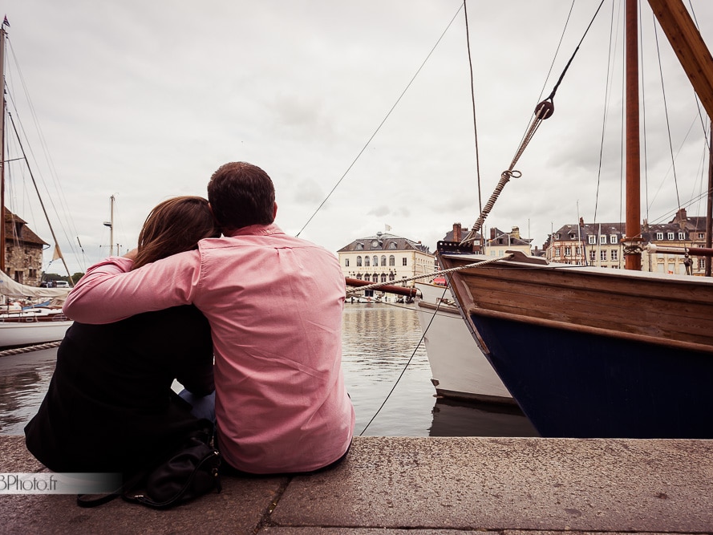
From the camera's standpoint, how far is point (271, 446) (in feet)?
5.84

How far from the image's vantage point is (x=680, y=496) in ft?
5.59

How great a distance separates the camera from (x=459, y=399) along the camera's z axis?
10.2 meters

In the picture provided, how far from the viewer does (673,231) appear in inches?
2649

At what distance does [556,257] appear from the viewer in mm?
73828

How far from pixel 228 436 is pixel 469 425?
736cm

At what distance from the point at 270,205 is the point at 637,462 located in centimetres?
184

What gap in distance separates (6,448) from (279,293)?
1.67 m

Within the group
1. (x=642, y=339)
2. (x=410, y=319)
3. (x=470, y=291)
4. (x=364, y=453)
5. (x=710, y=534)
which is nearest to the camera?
(x=710, y=534)

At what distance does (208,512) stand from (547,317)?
3795 millimetres

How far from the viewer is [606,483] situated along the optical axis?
182 centimetres

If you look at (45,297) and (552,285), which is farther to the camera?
(45,297)

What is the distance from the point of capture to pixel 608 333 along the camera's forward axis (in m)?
4.30

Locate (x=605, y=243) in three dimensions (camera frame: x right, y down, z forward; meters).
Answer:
(35.47, -3.42, 68.84)

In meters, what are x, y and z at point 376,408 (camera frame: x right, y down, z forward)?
(0.39, 2.73, 9.46)

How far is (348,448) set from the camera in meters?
2.08

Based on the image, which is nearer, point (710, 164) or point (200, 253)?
point (200, 253)

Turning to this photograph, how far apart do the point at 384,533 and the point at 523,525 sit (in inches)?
17.2

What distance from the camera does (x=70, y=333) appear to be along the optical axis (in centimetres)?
165

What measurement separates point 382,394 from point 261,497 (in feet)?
30.4

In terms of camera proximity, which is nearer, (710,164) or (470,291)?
(470,291)

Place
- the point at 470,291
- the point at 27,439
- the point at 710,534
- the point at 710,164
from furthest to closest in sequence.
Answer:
1. the point at 710,164
2. the point at 470,291
3. the point at 27,439
4. the point at 710,534

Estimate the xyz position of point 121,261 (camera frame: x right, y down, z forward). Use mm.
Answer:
(-807, -19, 1715)
